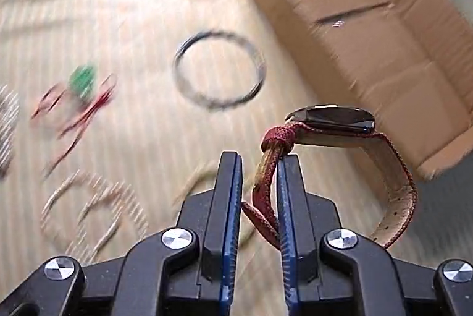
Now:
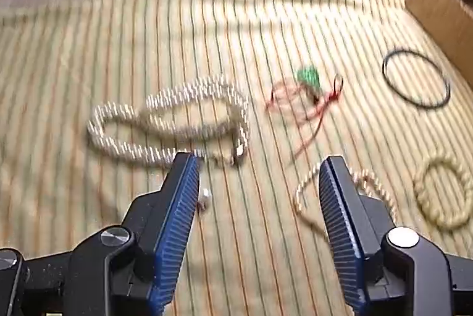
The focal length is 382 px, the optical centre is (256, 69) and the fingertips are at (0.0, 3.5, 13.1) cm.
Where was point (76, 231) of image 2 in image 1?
out of view
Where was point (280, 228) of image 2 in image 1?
[28, 238]
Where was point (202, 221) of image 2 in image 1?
out of view
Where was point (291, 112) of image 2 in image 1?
[54, 121]
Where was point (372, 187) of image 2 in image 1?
[125, 203]
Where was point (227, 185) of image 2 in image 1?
out of view
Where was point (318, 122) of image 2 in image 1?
[79, 131]
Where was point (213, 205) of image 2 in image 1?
out of view
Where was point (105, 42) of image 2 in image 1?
out of view
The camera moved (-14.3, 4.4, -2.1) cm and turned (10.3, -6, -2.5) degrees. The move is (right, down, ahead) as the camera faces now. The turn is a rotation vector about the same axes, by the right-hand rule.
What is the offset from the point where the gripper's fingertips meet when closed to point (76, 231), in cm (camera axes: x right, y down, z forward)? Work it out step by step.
Same point in image 1: out of view, so can't triangulate
Depth by eye ≈ 17.5 cm
Right of the camera ≈ -9.6 cm
Down from the camera ≈ 8.7 cm
From the fingertips = (right, down, depth) − fingertips = (-9.6, 8.7, 17.5) − (0.0, 3.5, 13.1) = (-9.6, 5.2, 4.4) cm
Is that point where the fingertips would close? no
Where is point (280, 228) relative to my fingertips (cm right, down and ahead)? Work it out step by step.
Same point in image 1: (28, 238)
Lens distortion: too large to triangulate
Depth by eye ≈ 20.6 cm
Right of the camera ≈ 1.4 cm
Down from the camera ≈ 9.1 cm
From the fingertips = (right, down, depth) − fingertips = (1.4, 9.1, 20.6) − (0.0, 3.5, 13.1) = (1.4, 5.6, 7.5) cm
Is that point where the fingertips would close? no
